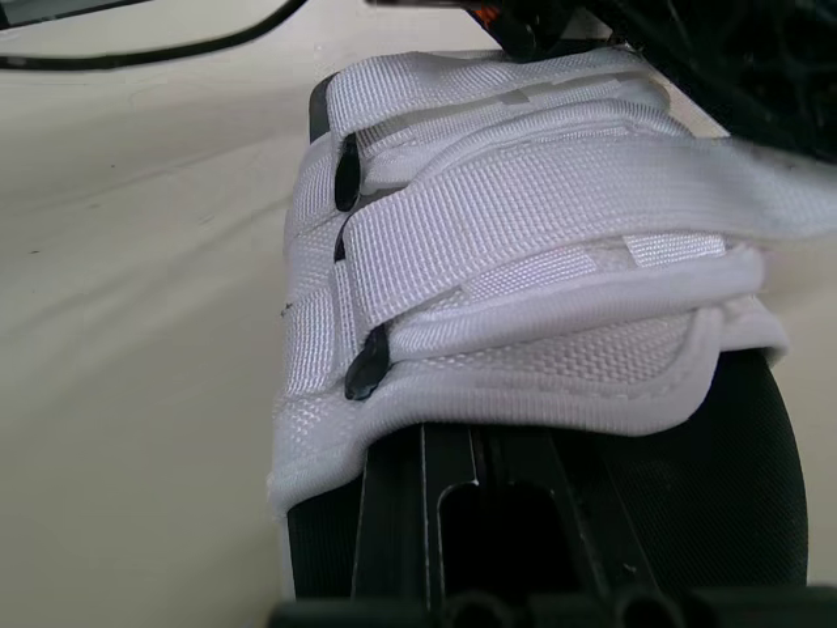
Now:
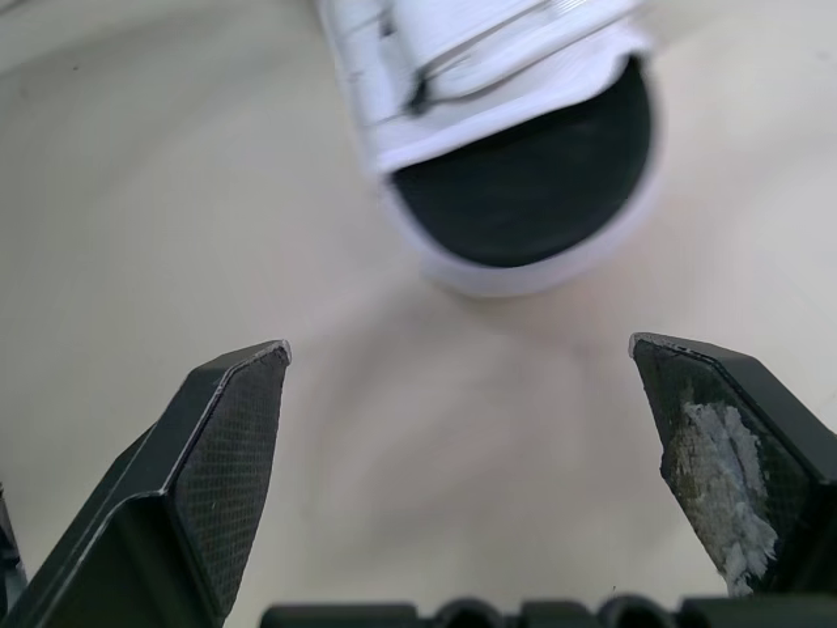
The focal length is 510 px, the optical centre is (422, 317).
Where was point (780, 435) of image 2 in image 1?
on the gripper
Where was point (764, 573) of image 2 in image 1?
on the gripper
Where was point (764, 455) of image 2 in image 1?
on the gripper
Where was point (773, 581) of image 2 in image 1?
on the gripper
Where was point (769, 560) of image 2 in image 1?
on the gripper
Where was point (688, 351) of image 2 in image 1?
on the gripper
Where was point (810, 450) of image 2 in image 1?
on the gripper
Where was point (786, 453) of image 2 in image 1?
on the gripper
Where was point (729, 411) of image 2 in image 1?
on the gripper
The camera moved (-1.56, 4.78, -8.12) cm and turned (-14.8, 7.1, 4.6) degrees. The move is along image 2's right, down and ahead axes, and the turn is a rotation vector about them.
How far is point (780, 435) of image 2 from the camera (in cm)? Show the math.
In image 1: it moves with the camera, so can't triangulate
Depth by eye: about 6.2 cm
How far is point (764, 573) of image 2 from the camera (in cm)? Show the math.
In image 1: it moves with the camera, so can't triangulate
Depth by eye: about 6.5 cm
